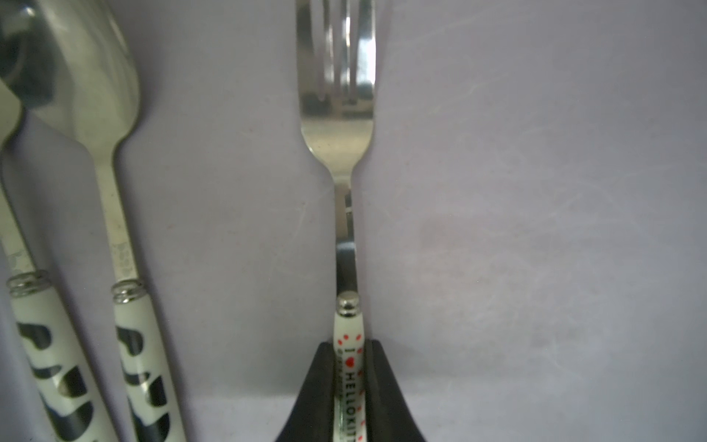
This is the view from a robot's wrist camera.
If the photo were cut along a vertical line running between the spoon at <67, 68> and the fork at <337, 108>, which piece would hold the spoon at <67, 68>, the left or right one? Left.
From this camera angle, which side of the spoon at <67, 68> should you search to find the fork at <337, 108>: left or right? Right.
